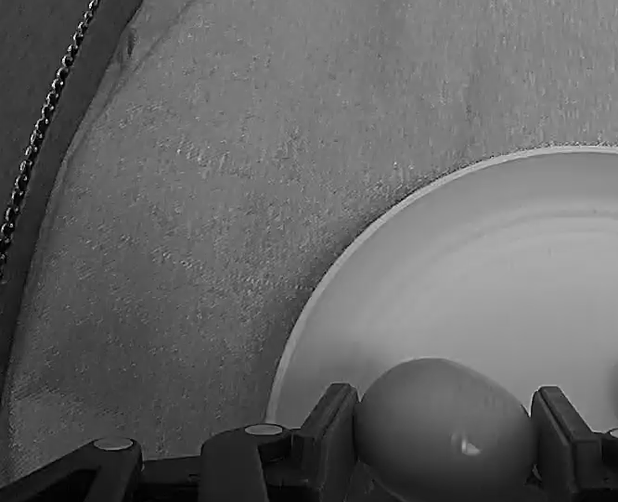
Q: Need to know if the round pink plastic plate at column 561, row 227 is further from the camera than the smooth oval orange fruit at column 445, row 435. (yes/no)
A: yes
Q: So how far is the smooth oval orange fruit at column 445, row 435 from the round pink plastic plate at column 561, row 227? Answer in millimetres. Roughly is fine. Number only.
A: 115
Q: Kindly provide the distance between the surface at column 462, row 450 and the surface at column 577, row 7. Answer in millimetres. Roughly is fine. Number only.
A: 226
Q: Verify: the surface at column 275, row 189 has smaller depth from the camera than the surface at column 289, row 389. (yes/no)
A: no
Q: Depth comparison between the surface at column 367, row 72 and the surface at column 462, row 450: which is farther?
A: surface at column 367, row 72
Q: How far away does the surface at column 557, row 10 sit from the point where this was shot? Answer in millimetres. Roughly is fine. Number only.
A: 273
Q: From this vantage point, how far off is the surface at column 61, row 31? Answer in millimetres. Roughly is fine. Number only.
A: 248
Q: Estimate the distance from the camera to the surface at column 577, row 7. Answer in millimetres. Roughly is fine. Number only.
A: 273
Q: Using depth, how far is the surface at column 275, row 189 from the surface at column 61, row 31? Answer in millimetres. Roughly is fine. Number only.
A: 107
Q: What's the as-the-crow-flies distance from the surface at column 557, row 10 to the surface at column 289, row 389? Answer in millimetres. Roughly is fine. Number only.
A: 200
